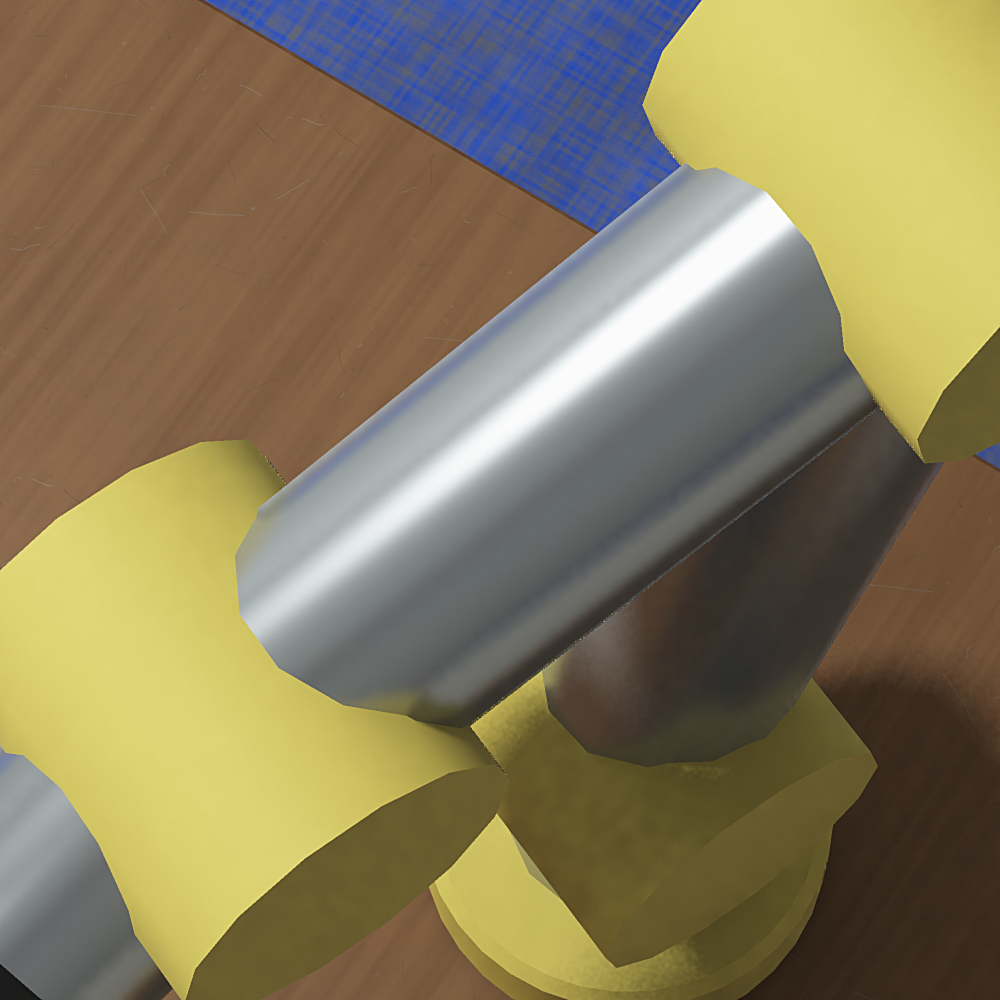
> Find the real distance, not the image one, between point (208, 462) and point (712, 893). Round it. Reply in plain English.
Straight-line distance, point (208, 462) to point (712, 893): 25 centimetres.
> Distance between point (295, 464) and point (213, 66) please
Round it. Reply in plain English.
Between point (295, 464) and point (213, 66), the distance is 14 centimetres.
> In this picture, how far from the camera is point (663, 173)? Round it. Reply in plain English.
The distance from the camera to point (663, 173) is 204 centimetres.
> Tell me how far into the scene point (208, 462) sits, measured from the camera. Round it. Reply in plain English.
The distance from the camera to point (208, 462) is 99 centimetres.
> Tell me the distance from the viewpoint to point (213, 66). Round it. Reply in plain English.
Along the camera's viewing axis, point (213, 66) is 137 centimetres out.
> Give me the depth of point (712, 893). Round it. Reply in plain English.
Point (712, 893) appears at a camera distance of 116 centimetres.
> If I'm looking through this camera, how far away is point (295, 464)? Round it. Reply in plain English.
The estimated depth of point (295, 464) from the camera is 132 centimetres.
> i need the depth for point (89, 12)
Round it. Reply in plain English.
The distance between the lens and point (89, 12) is 138 centimetres.
